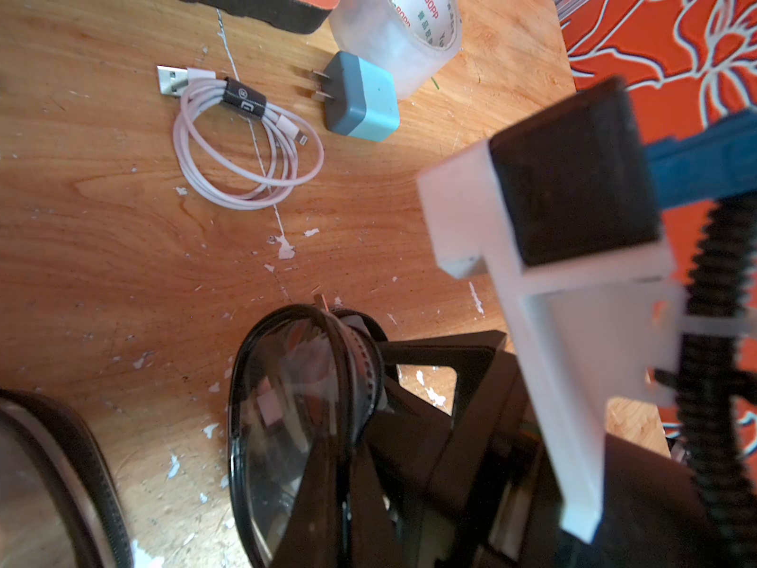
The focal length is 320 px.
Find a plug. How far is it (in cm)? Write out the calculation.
Pixel: (356, 93)
Opposite edges: (313, 97), (395, 95)
Size in the image = sqrt((395 - 313)**2 + (97 - 95)**2) = 82 px
Physical size ~ 5.5 cm
Depth = focal length * physical size / size in the image = 320 * 5.5 / 82 = 21.5 cm
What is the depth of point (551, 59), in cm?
47.5
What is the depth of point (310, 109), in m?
0.21
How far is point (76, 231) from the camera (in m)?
0.13
